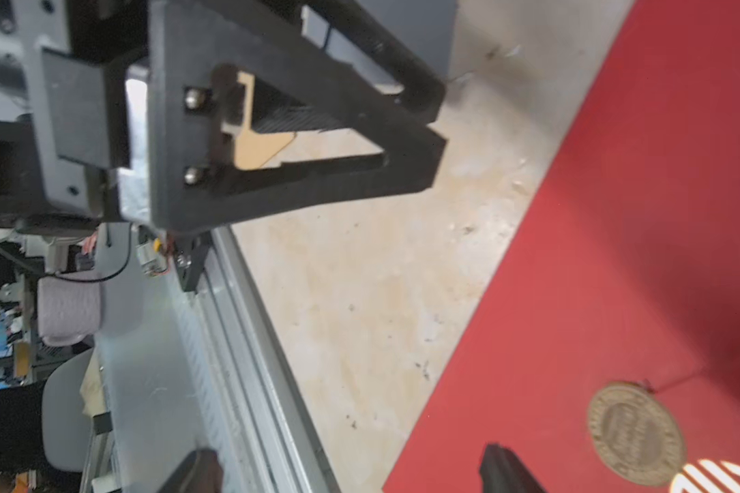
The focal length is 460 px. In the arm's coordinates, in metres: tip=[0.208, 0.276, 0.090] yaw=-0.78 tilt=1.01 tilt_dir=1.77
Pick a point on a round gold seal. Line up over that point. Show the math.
Round gold seal: at (635, 435)
Spot straight below the gripper: (555, 379)
Offset right in the image ≈ 0.022 m
Offset up in the image ≈ -0.008 m
Image right, in the arm's axes = (cos(yaw), sin(yaw)) = (cos(-0.78), sin(-0.78)) = (0.711, -0.703)
Image up, in the arm's axes = (-sin(yaw), cos(yaw)) = (0.703, 0.711)
Move = offset right × image right + offset up × image up = 0.022 × (0.711, -0.703) + (-0.008) × (0.703, 0.711) = (0.010, -0.021) m
Goal = tip + move = (0.208, 0.276) + (0.010, -0.021) = (0.218, 0.255) m
Distance to move = √(0.010² + (-0.021)²) = 0.023 m
Lined up before the move (within 0.02 m)? 0.023 ≥ 0.02, so no
